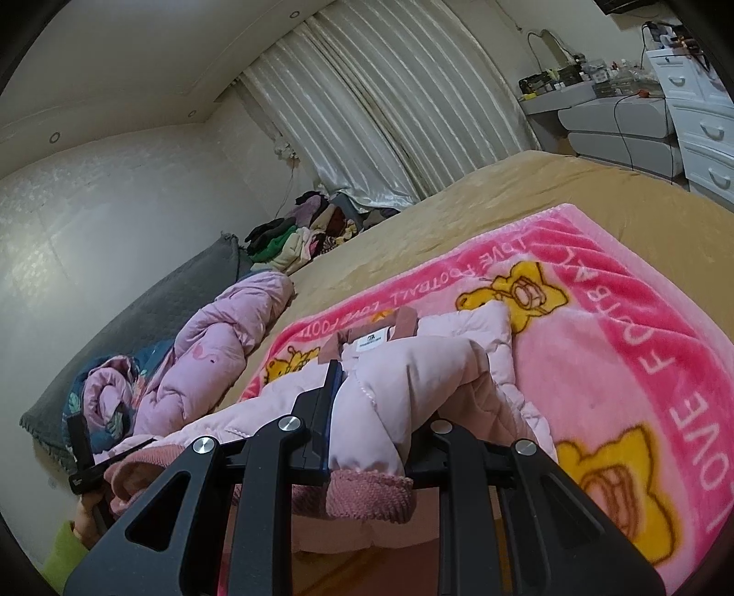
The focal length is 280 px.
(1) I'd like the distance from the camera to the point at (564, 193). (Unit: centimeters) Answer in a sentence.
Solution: The point at (564, 193) has a depth from the camera of 60cm.
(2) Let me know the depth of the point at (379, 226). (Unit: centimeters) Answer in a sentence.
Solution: The range from the camera to the point at (379, 226) is 164cm.
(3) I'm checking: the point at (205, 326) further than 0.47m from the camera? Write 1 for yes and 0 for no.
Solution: 1
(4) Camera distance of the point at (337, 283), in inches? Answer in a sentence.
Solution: Along the camera's viewing axis, the point at (337, 283) is 47in out.
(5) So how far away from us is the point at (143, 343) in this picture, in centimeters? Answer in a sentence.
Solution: The point at (143, 343) appears at a camera distance of 121cm.
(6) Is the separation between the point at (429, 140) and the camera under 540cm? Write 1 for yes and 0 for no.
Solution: 1
